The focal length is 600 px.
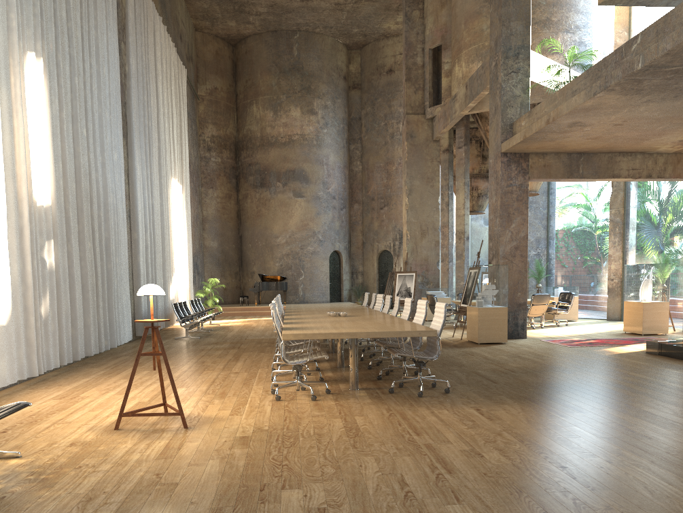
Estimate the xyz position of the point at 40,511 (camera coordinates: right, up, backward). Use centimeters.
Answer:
(-172, -145, -325)

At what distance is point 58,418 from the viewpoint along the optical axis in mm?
5651

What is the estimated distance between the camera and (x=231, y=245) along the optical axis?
87.1 ft

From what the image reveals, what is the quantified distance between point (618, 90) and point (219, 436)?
23.7 ft

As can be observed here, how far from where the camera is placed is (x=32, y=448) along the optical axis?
4.57 meters

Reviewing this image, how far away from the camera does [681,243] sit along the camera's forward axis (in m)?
35.5

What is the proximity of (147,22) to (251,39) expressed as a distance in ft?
36.2

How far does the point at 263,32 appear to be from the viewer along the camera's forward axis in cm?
2616

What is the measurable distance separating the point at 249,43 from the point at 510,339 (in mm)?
19181

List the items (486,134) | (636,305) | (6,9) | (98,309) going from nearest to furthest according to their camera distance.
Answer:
(6,9), (98,309), (636,305), (486,134)

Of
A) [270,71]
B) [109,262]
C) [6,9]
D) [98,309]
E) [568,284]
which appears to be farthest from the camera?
[568,284]

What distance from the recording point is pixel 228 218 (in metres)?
26.5

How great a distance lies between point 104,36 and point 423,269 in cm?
1134

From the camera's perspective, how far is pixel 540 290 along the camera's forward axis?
18.7 meters

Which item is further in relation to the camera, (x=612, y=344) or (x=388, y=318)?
(x=612, y=344)

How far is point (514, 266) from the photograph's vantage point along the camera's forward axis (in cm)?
1262

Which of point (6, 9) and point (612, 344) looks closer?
point (6, 9)

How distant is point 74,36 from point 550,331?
37.4 feet

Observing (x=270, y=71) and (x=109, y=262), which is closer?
(x=109, y=262)

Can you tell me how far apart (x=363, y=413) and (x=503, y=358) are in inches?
176

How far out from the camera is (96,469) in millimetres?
4005

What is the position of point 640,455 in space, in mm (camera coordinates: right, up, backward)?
(2154, -1423, -4155)

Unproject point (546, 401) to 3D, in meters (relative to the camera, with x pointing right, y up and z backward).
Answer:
(2.13, -1.50, -6.07)
